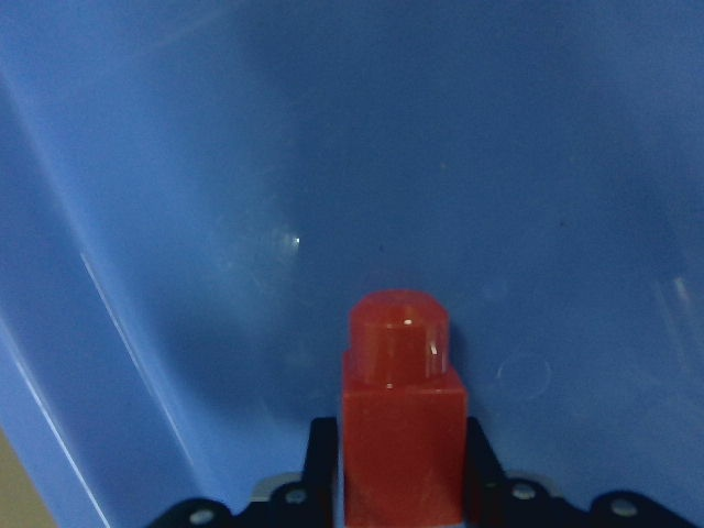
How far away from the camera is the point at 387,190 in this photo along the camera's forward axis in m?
0.147

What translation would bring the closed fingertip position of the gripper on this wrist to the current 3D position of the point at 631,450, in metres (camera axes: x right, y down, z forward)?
(0.077, 0.002, 0.004)

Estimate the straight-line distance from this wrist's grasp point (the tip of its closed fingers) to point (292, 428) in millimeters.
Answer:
33

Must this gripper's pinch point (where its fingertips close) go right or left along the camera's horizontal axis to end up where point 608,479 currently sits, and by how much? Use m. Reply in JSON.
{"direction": "right", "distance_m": 0.070}

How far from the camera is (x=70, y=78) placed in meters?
0.139

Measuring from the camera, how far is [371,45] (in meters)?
0.139

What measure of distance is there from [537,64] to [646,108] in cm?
3.4

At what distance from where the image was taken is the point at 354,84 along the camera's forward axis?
0.462 ft

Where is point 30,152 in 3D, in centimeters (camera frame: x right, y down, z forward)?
(-9.0, -3.1, 14.0)

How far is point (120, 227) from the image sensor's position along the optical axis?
0.482 ft

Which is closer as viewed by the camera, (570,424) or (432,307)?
(432,307)

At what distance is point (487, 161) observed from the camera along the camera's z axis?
145 millimetres

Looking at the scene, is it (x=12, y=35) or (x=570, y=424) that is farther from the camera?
(x=570, y=424)

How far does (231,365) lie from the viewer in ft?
0.513

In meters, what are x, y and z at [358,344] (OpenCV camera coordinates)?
(0.001, 0.020, 0.132)

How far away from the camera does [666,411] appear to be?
16.2cm

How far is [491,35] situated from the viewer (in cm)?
13.9

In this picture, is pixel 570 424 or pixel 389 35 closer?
pixel 389 35

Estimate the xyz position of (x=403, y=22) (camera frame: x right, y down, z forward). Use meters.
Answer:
(0.013, -0.066, 0.138)

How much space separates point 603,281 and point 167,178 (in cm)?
13.1

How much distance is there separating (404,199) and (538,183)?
0.039 meters

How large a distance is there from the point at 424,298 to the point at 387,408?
0.115 feet

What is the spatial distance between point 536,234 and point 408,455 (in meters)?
0.073

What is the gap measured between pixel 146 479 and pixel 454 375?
0.304 feet
